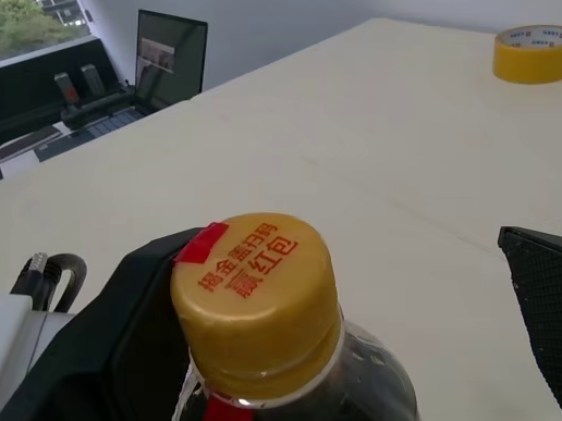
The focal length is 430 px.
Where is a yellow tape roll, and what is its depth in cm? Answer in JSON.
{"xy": [537, 53], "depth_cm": 46.8}
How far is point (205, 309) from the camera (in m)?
0.069
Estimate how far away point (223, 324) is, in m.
0.067
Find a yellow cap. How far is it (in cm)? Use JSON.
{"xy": [254, 293], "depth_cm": 7.0}
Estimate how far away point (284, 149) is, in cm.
44.1
